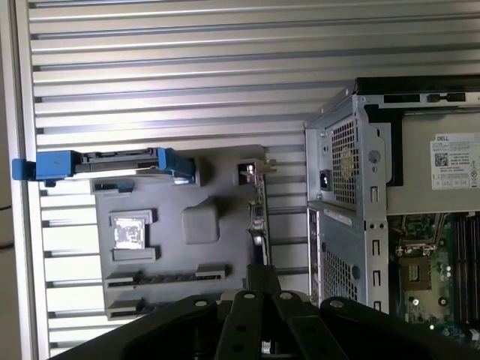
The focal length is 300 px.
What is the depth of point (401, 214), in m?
0.225
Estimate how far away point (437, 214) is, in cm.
34.4
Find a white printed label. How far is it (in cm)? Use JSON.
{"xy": [454, 151], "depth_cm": 22.4}
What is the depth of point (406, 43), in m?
0.374
